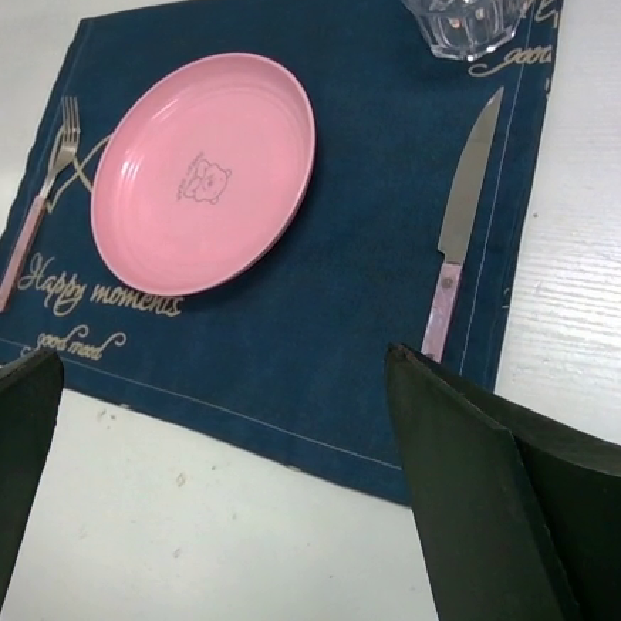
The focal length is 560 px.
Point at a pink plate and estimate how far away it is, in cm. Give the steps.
Location: (205, 165)
Endpoints: (109, 268), (296, 81)
Apparent span = sqrt((296 - 109)^2 + (268 - 81)^2) = 264 px
True span ≈ 19.7 cm
Depth = focal length * true span / apparent span = 560 * 19.7 / 264 = 41.8 cm
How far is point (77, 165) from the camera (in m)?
0.53
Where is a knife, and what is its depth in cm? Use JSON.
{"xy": [473, 158], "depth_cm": 34.5}
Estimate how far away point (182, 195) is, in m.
0.45
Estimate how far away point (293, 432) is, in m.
0.35
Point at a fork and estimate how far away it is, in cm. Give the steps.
Location: (63, 154)
Endpoints: (16, 283), (76, 105)
Apparent span = sqrt((76 - 16)^2 + (283 - 105)^2) = 188 px
True span ≈ 18.5 cm
Depth = focal length * true span / apparent span = 560 * 18.5 / 188 = 55.1 cm
